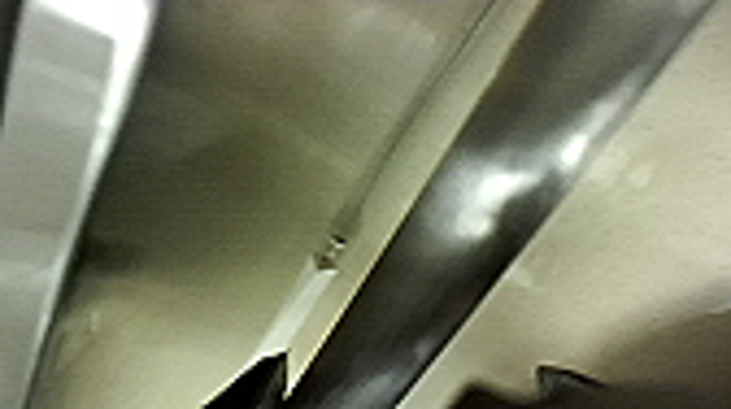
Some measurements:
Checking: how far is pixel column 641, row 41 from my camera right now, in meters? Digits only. 0.09
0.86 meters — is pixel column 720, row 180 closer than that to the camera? yes
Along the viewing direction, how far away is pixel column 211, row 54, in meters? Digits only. 0.15
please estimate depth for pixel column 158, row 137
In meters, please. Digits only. 0.15
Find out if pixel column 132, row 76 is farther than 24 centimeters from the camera no
